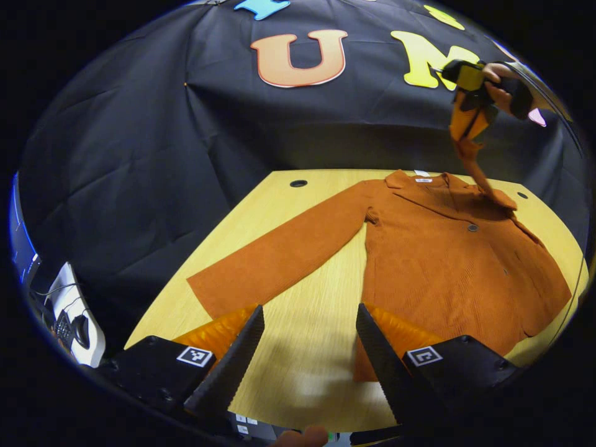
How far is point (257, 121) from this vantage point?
55.7cm

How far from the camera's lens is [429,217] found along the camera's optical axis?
344 millimetres

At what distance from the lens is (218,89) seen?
19.15 inches

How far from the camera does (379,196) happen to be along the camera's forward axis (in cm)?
44.2

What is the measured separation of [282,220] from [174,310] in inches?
11.19

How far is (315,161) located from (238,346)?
0.627 metres

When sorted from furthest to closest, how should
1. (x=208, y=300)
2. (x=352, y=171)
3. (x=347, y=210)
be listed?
(x=352, y=171) → (x=347, y=210) → (x=208, y=300)

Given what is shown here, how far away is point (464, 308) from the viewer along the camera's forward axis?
16.5 centimetres

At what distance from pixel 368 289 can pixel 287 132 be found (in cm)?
55.1

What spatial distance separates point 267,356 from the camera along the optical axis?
17.4 cm

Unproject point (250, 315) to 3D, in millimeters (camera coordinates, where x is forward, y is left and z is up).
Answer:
(122, 34, -72)

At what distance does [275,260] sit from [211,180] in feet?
1.694

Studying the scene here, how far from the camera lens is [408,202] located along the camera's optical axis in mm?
407

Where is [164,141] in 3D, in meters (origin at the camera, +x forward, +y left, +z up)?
(0.505, 0.458, 0.313)

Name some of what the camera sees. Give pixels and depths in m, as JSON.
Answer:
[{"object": "jacket", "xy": [464, 266], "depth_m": 0.221}, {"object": "table", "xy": [290, 347], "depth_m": 0.182}]

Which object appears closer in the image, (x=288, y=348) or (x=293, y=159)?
(x=288, y=348)

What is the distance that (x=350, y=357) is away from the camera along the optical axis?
16.0cm

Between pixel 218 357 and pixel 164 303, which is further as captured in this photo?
pixel 164 303
